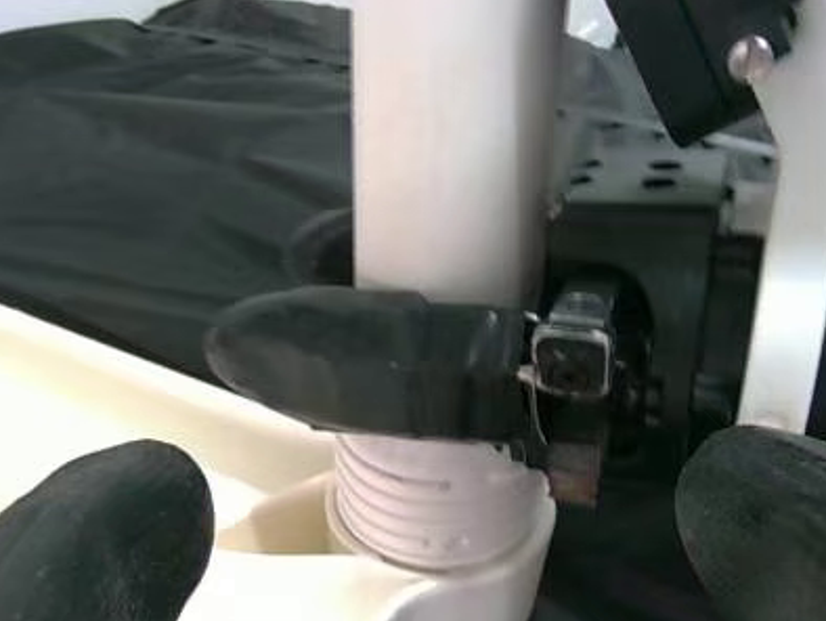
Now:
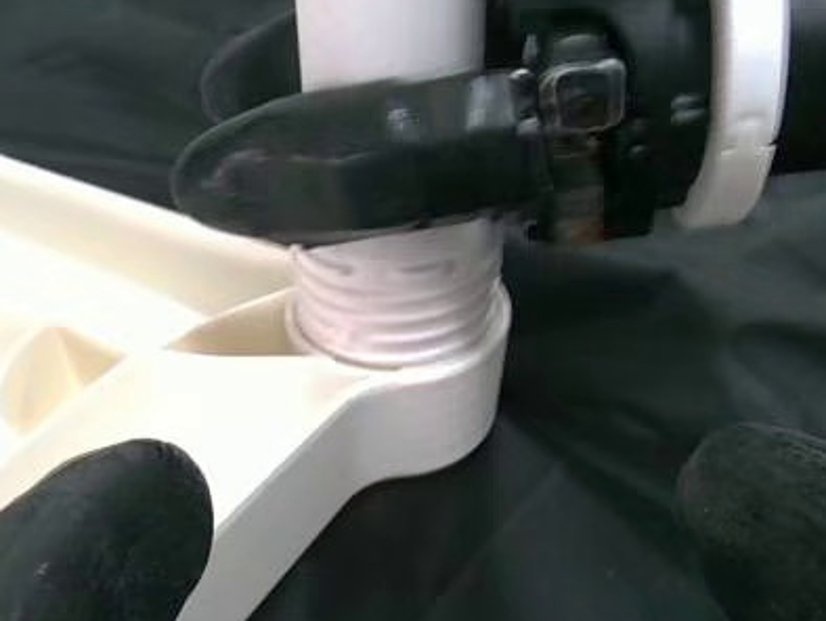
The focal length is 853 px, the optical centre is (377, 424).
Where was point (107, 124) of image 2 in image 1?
[111, 257]
